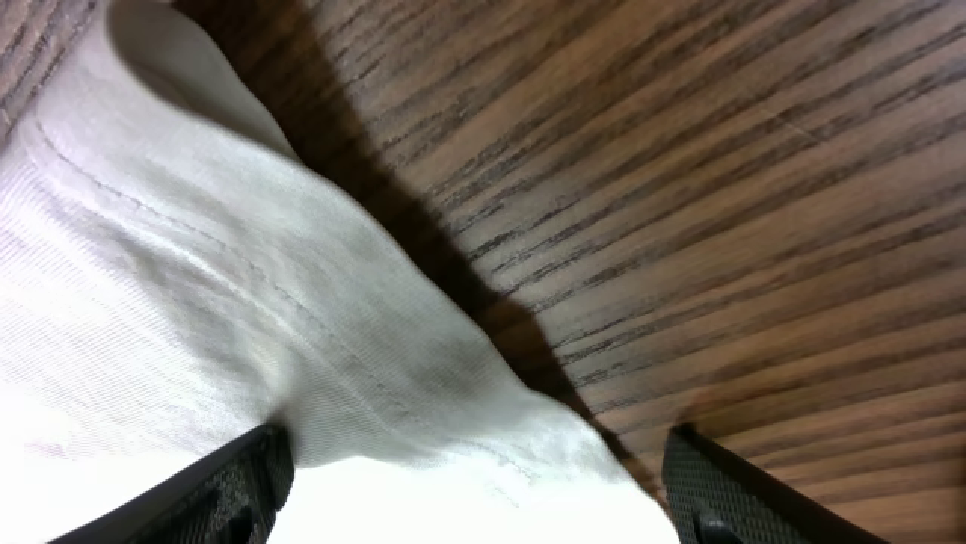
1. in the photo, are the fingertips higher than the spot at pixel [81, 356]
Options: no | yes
no
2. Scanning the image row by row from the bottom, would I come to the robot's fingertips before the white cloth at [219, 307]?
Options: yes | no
yes
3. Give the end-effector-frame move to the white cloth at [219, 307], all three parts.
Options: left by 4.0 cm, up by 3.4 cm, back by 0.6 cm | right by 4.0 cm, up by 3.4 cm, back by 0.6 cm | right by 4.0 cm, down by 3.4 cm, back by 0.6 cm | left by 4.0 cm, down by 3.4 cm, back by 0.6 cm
left by 4.0 cm, up by 3.4 cm, back by 0.6 cm
